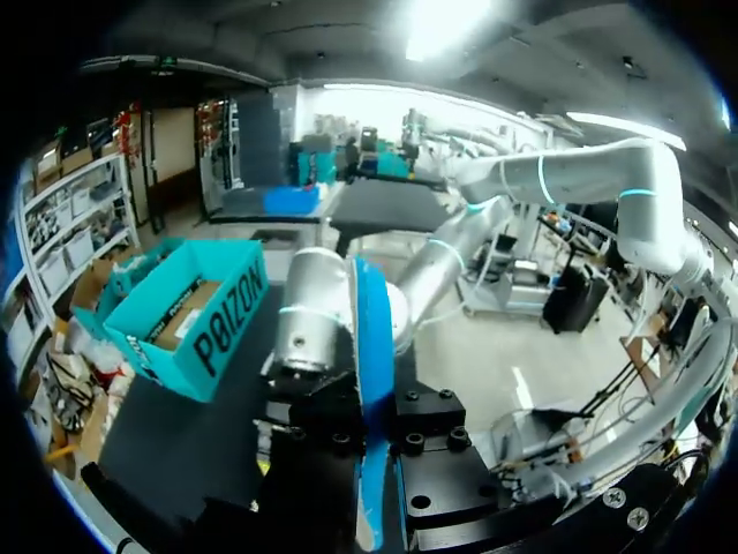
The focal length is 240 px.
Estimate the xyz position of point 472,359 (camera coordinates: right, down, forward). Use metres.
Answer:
(0.630, 0.495, 1.451)

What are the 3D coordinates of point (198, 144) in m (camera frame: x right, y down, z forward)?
(-3.026, -2.374, 2.843)

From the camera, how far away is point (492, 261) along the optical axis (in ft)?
6.855

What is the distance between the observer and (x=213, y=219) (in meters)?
1.258

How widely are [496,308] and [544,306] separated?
520 millimetres

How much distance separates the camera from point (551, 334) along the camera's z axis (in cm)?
168.2

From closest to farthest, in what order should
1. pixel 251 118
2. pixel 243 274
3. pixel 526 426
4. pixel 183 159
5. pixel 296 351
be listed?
1. pixel 296 351
2. pixel 243 274
3. pixel 526 426
4. pixel 251 118
5. pixel 183 159

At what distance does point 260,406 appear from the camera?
1.263 feet

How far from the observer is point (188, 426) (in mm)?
301

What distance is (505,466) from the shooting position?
0.692 meters

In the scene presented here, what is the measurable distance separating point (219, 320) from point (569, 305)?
87.48 inches

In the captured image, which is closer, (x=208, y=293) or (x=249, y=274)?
(x=249, y=274)

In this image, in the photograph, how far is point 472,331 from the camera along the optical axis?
1.669 metres

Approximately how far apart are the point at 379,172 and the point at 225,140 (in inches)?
103.44

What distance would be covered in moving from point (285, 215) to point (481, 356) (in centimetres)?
151.7

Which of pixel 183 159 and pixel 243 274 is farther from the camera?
pixel 183 159

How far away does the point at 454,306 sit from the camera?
189.3cm
